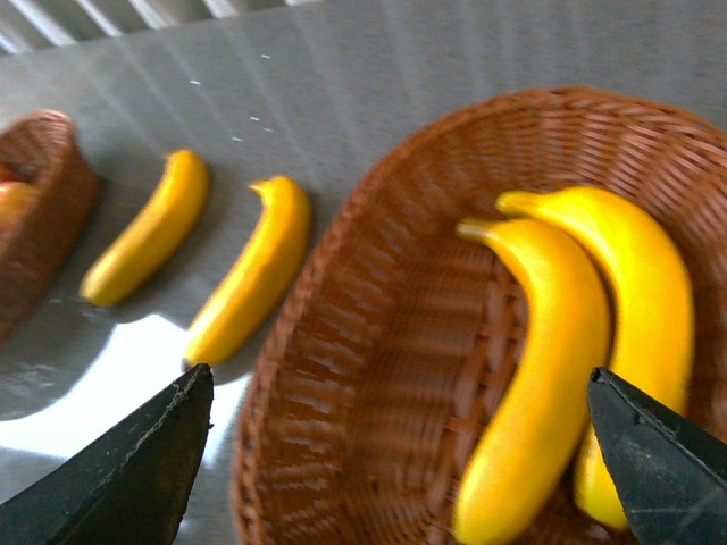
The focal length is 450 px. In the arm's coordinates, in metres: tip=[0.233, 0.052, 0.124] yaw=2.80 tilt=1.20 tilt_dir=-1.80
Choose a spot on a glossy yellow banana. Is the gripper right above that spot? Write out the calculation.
Glossy yellow banana: at (266, 267)
Going straight down, the gripper lands at: (461, 506)
Offset right in the picture ≈ -0.124 m
Offset up in the picture ≈ 0.169 m
Picture right, in the arm's axes = (cos(yaw), sin(yaw)) = (cos(2.80), sin(2.80)) = (-0.942, 0.335)
Picture up, in the arm's axes = (-sin(yaw), cos(yaw)) = (-0.335, -0.942)
Move = offset right * picture right + offset up * picture up = -0.124 * (-0.942, 0.335) + 0.169 * (-0.335, -0.942) = (0.060, -0.201) m
Target = tip + move = (0.233, 0.052) + (0.060, -0.201) = (0.293, -0.149) m
Length of the move = sqrt(0.060^2 + (-0.201)^2) = 0.210 m
Lined up (within 0.02 m)? 0.210 >= 0.02, so no
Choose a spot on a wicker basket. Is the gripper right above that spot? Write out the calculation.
Wicker basket: at (387, 362)
Going straight down, the gripper lands at: (461, 506)
Offset right in the picture ≈ -0.038 m
Offset up in the picture ≈ 0.090 m
Picture right, in the arm's axes = (cos(yaw), sin(yaw)) = (cos(2.80), sin(2.80)) = (-0.942, 0.335)
Picture up, in the arm's axes = (-sin(yaw), cos(yaw)) = (-0.335, -0.942)
Move = offset right * picture right + offset up * picture up = -0.038 * (-0.942, 0.335) + 0.090 * (-0.335, -0.942) = (0.006, -0.098) m
Target = tip + move = (0.233, 0.052) + (0.006, -0.098) = (0.239, -0.046) m
Length of the move = sqrt(0.006^2 + (-0.098)^2) = 0.098 m
Lined up (within 0.02 m)? 0.098 >= 0.02, so no
